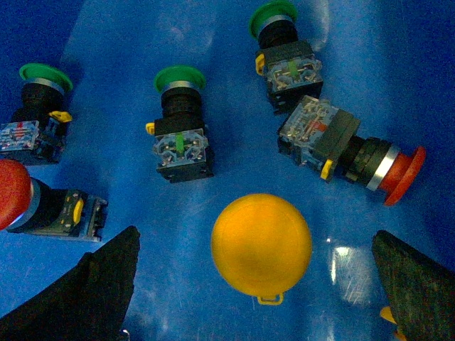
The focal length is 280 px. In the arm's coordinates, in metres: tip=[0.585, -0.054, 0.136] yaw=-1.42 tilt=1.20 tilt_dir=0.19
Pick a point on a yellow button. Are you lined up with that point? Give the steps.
Yellow button: pixel (261, 244)
Spot straight below the gripper: (252, 233)
Error right in the picture ≈ 0.004 m
Error up in the picture ≈ -0.003 m
Picture right, in the arm's axes = (cos(yaw), sin(yaw)) = (cos(-1.42), sin(-1.42)) = (0.150, -0.989)
Picture up, in the arm's axes = (-sin(yaw), cos(yaw)) = (0.989, 0.150)
Move = error right × picture right + error up × picture up = 0.004 × (0.150, -0.989) + (-0.003) × (0.989, 0.150) = (-0.002, -0.004) m
Goal = tip + move = (0.585, -0.054) + (-0.002, -0.004) = (0.583, -0.058) m
Distance to move = √((-0.002)² + (-0.004)²) = 0.004 m
Lined up (within 0.02 m)? 0.004 < 0.02, so yes
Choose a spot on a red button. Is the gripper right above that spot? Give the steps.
Red button: pixel (369, 160)
Spot straight below the gripper: (252, 233)
Error right in the picture ≈ 0.067 m
Error up in the picture ≈ 0.057 m
Picture right, in the arm's axes = (cos(yaw), sin(yaw)) = (cos(-1.42), sin(-1.42)) = (0.150, -0.989)
Picture up, in the arm's axes = (-sin(yaw), cos(yaw)) = (0.989, 0.150)
Move = error right × picture right + error up × picture up = 0.067 × (0.150, -0.989) + 0.057 × (0.989, 0.150) = (0.066, -0.058) m
Goal = tip + move = (0.585, -0.054) + (0.066, -0.058) = (0.651, -0.112) m
Distance to move = √(0.066² + (-0.058)²) = 0.088 m
Lined up (within 0.02 m)? 0.088 ≥ 0.02, so no
